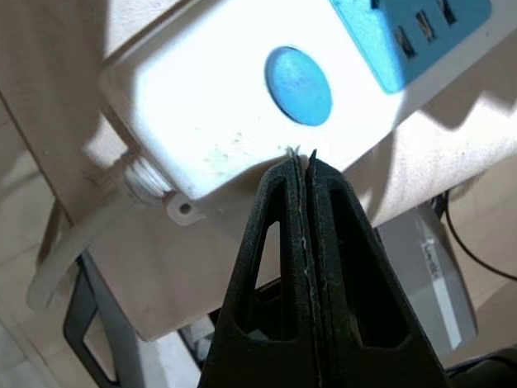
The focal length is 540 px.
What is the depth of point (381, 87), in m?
0.14
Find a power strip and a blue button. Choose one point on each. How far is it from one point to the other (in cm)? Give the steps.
Power strip: at (348, 21), depth ~ 13.4 cm
Blue button: at (296, 80), depth ~ 13.3 cm
Difference in the image plane ~ 2.0 cm
Depth difference = 13.4 - 13.3 = 0.1 cm
Distance = sqrt(difference in the image plane**2 + depth difference**2) = sqrt(2.0**2 + 0.1**2) = 2.0 cm
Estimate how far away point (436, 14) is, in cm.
14.0
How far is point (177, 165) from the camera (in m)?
0.13
